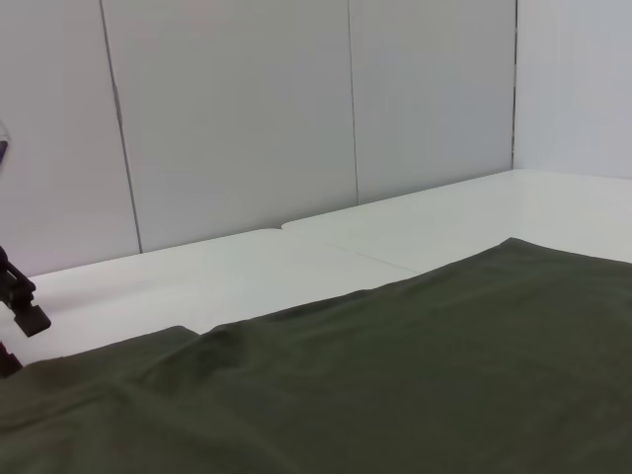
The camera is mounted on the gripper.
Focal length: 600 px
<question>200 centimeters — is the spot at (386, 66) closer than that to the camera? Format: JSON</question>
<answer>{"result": true}</answer>
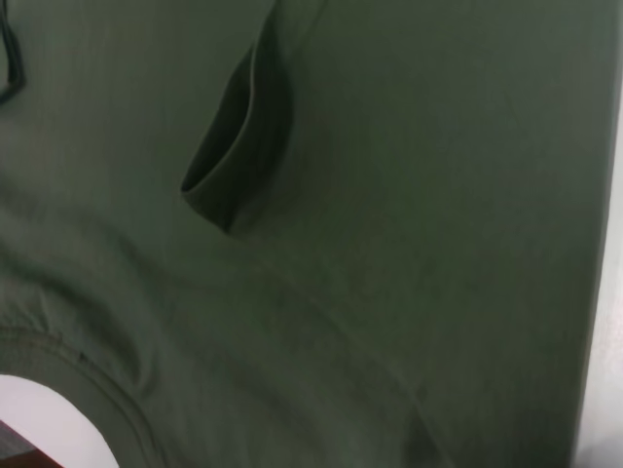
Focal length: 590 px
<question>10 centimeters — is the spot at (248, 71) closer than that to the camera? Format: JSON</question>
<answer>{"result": false}</answer>
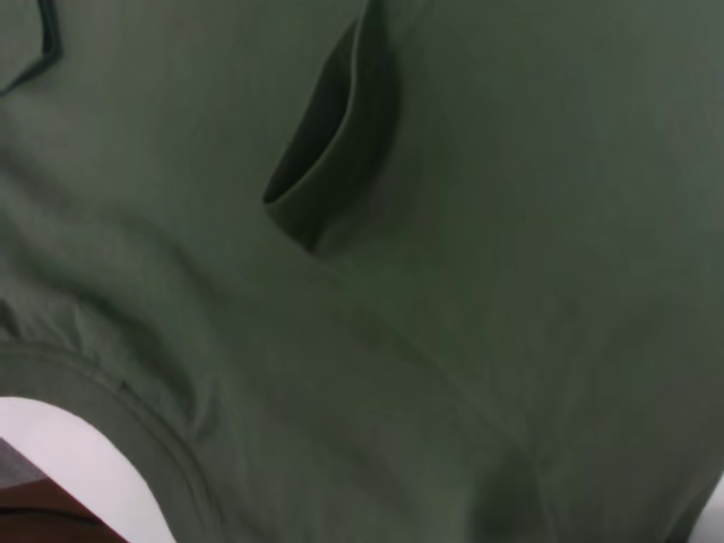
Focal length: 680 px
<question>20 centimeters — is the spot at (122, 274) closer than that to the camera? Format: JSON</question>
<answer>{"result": false}</answer>
